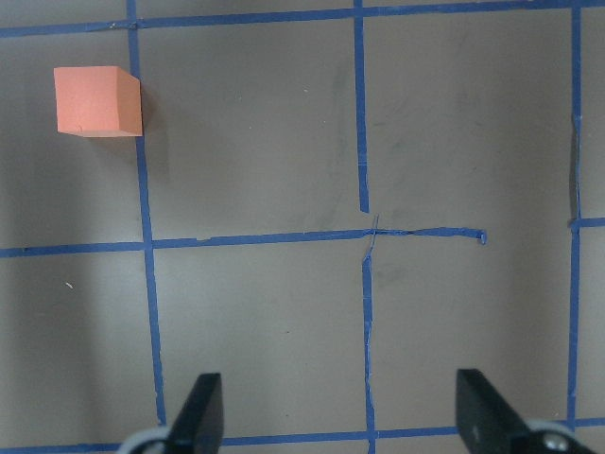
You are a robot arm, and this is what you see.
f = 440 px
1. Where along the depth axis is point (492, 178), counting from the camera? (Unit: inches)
19.2 inches, roughly.
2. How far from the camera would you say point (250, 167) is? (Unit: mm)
The camera is 485 millimeters from point (250, 167).
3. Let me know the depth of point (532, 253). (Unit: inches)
19.5 inches from the camera.
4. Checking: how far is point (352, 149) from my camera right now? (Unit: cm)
The camera is 48.3 centimeters from point (352, 149).
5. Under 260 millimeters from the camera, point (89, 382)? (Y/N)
N
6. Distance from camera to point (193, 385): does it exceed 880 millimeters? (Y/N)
N
